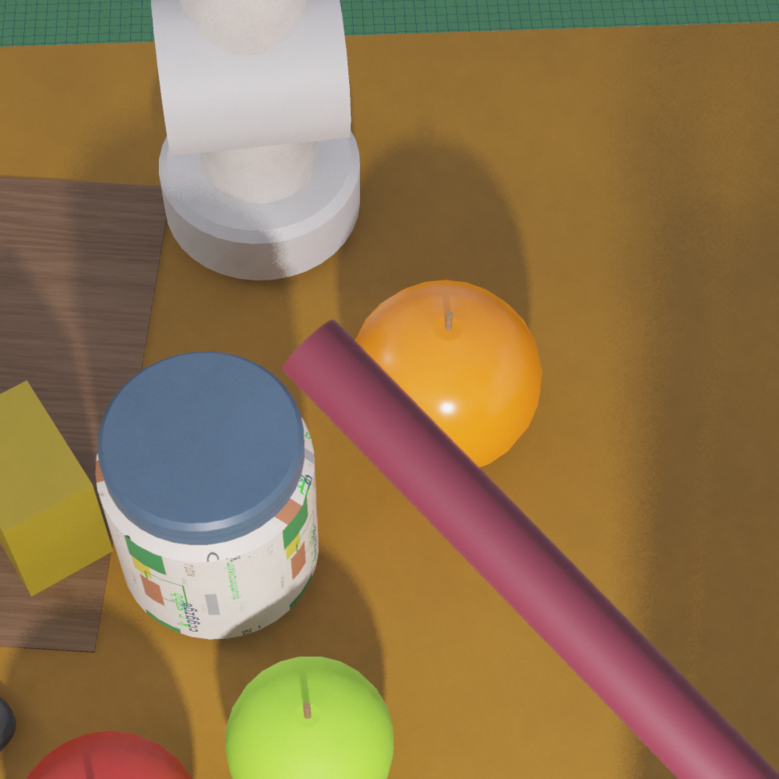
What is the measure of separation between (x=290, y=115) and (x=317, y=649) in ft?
0.682

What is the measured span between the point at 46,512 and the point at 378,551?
0.134 metres

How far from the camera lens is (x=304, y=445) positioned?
0.571 meters

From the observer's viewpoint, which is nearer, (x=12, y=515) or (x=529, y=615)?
(x=529, y=615)

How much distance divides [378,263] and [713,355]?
0.152 metres

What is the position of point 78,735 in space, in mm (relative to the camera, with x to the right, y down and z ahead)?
(-116, 129, 595)

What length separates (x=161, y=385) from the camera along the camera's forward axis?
56.2 centimetres

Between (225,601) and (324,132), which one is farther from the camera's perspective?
(324,132)

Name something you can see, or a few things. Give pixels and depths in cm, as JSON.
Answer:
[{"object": "jar", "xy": [209, 493], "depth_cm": 54.1}]

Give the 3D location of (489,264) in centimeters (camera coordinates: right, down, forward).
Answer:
(4.5, -5.6, 70.9)

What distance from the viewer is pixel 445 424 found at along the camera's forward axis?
0.603 metres

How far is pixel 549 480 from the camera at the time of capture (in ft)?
2.144

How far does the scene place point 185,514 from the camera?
0.537m

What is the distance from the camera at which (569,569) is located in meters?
0.269

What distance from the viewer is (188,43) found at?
1.995ft

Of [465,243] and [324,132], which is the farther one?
[465,243]

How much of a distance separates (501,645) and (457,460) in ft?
1.172

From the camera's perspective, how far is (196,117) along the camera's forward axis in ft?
2.025
